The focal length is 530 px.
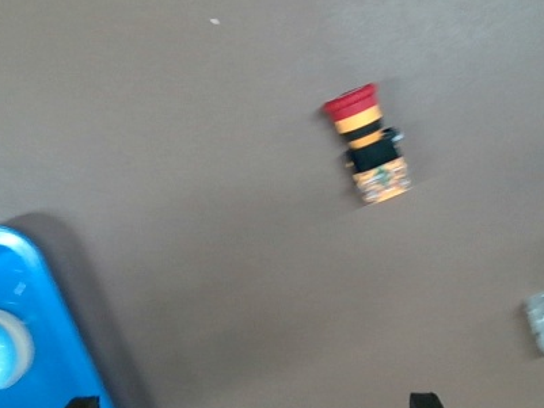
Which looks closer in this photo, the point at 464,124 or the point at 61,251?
the point at 464,124

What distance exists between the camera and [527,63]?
36.3 centimetres

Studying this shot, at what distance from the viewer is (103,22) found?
1.245 ft

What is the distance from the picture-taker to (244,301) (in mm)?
404

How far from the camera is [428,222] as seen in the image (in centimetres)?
38.5

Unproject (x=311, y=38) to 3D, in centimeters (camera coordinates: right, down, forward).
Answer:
(2.8, -11.7, 37.1)

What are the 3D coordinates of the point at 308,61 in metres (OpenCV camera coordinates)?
(0.026, -0.101, 0.374)

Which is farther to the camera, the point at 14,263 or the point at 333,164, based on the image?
the point at 14,263

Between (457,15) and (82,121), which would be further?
(82,121)

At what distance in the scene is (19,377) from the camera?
1.370 feet

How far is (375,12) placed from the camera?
366 mm

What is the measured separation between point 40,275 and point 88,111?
12.4 centimetres

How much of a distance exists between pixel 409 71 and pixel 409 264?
142mm

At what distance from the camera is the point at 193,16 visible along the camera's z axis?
0.375 m

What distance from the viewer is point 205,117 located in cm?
38.5

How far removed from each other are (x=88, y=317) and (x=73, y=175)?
4.43 inches

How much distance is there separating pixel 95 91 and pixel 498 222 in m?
0.311

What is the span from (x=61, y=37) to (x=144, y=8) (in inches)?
2.53

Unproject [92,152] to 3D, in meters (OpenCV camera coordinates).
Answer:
(-0.133, -0.038, 0.395)

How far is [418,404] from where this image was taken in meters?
0.138

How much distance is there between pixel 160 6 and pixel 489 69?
0.775ft
